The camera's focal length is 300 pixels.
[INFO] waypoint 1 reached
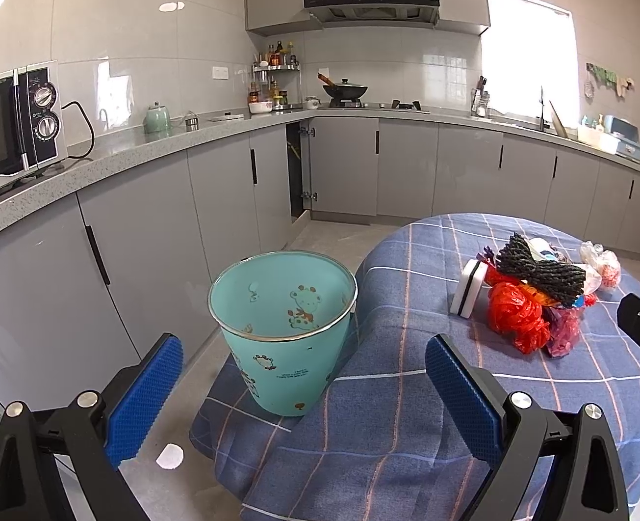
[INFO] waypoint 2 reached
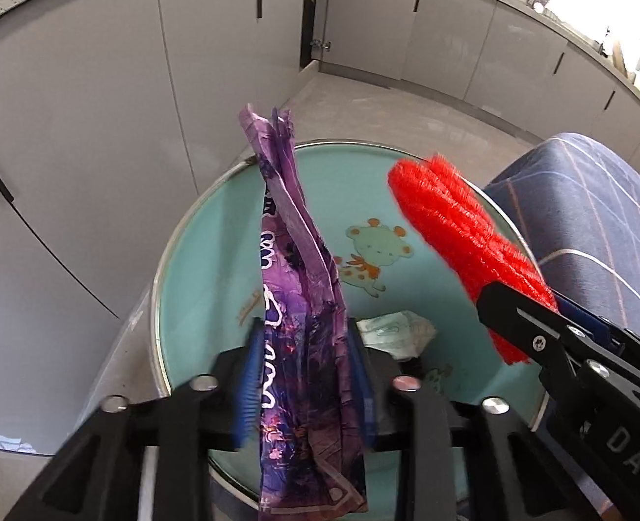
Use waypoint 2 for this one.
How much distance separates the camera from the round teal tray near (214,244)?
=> 17.5 cm
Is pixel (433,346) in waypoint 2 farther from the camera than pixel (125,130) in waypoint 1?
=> No
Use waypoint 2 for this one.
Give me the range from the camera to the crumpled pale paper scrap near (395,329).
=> 24.9 cm
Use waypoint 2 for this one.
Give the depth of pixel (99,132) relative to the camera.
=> 36.7 cm
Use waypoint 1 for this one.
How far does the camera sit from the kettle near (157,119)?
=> 114.9 cm
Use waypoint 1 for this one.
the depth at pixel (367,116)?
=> 172.2 cm
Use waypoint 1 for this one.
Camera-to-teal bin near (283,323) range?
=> 59.4 cm
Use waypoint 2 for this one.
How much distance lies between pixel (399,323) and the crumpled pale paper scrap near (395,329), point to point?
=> 0.6 cm
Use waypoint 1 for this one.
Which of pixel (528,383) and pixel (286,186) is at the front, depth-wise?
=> Pixel (528,383)
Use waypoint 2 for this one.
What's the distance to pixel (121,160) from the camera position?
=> 44.7 cm
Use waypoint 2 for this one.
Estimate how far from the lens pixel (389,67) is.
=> 139.1 cm
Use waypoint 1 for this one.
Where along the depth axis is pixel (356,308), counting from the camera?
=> 42.8 cm
